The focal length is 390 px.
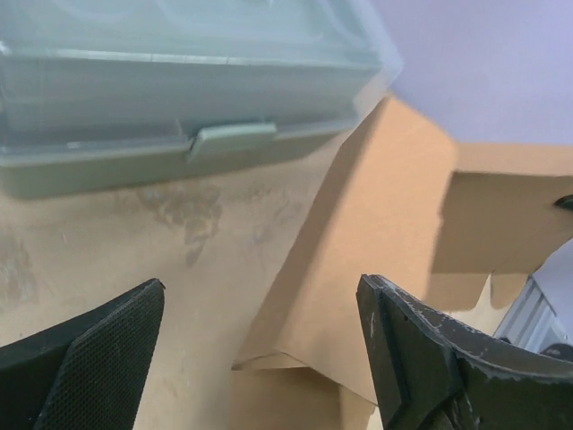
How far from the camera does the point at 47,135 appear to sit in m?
0.306

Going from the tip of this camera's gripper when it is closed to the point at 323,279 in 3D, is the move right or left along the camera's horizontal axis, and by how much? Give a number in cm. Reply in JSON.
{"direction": "right", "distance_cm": 2.5}

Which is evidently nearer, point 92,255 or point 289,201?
point 92,255

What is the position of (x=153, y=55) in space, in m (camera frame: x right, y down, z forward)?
(-0.096, -0.114, 0.276)

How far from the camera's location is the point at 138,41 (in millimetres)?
269

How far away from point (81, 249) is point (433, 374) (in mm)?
394

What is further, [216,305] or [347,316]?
[216,305]

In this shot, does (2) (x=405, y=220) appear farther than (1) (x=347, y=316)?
Yes

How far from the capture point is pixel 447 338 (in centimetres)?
8.6

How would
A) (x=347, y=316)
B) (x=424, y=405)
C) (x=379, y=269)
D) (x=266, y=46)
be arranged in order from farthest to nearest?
(x=266, y=46) > (x=379, y=269) > (x=347, y=316) > (x=424, y=405)

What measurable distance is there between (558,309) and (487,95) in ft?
1.531

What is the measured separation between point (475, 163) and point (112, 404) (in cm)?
28.8

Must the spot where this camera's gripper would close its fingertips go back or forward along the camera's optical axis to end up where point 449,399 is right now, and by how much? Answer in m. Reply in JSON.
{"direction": "back", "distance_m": 0.074}

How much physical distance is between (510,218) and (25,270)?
1.574 ft

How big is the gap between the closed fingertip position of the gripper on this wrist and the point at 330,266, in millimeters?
44

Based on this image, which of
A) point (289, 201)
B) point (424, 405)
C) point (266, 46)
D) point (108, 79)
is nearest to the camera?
point (424, 405)

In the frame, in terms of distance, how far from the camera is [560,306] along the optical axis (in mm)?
787

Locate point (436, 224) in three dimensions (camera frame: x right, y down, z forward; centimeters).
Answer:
(8.7, 0.5, 22.2)

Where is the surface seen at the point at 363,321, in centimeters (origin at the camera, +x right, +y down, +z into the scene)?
(3.0, 4.2, 15.2)

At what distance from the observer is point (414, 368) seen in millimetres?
94

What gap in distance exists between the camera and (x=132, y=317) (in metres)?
0.110

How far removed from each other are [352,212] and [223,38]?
0.199 meters

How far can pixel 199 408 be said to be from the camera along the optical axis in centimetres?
39.2

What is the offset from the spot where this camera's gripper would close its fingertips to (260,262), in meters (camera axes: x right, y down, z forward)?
(-0.025, 0.036, 0.347)

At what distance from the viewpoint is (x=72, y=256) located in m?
0.386

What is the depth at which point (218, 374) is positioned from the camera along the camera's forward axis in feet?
1.362
